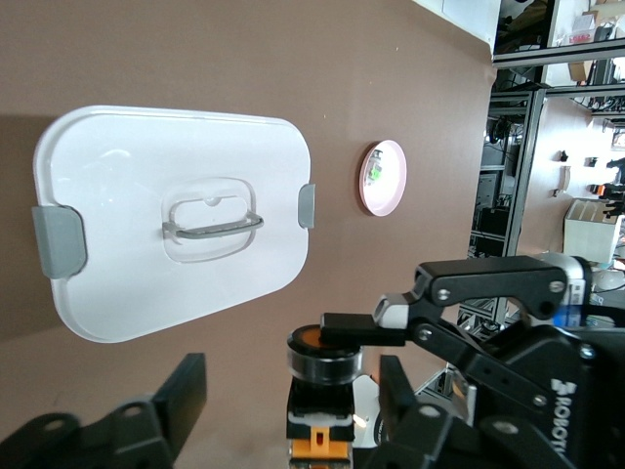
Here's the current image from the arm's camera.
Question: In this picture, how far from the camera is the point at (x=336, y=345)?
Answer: Estimated at 205 millimeters.

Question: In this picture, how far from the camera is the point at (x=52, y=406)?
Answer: Estimated at 497 millimeters.

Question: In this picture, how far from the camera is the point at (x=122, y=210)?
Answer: Estimated at 366 millimeters.

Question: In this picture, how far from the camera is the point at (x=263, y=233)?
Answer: Estimated at 501 millimeters.

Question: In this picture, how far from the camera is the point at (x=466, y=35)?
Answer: Estimated at 1121 millimeters.

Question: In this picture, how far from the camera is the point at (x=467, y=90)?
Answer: Estimated at 1198 millimeters.

